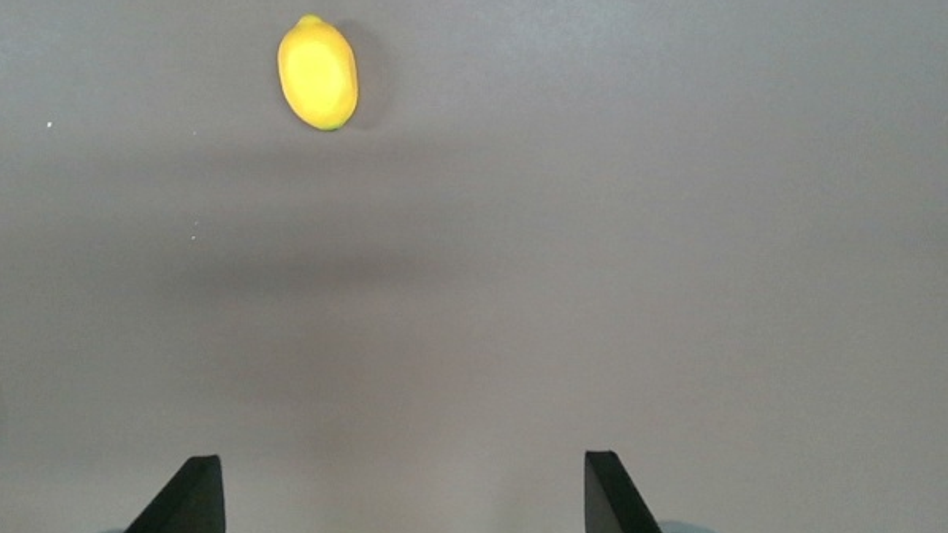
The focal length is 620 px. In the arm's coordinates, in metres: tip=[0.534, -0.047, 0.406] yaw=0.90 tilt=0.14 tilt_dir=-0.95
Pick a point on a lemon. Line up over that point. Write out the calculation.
Lemon: at (316, 54)
Going straight down, the gripper lands at: (445, 192)
Gap right in the image ≈ -0.097 m
Gap up in the image ≈ 0.120 m
Image right, in the arm's axes = (cos(yaw), sin(yaw)) = (cos(0.90), sin(0.90)) = (0.622, 0.783)
Image up, in the arm's axes = (-sin(yaw), cos(yaw)) = (-0.783, 0.622)
Move = gap right · image right + gap up · image up = -0.097 · (0.622, 0.783) + 0.120 · (-0.783, 0.622) = (-0.154, -0.001) m
Target = tip + move = (0.534, -0.047) + (-0.154, -0.001) = (0.380, -0.048) m
Length of the move = √((-0.154)² + (-0.001)²) = 0.154 m
Already lined up (within 0.02 m)? 0.154 ≥ 0.02, so no
